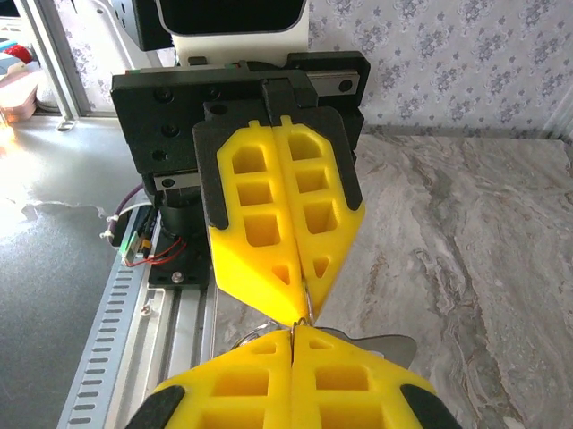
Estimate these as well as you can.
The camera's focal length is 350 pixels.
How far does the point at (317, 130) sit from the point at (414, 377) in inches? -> About 3.3 inches
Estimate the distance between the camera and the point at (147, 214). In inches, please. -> About 19.6 inches
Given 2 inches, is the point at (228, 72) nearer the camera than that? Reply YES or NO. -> NO
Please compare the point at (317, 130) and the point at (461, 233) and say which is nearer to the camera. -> The point at (317, 130)
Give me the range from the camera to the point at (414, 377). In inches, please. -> About 2.6 inches
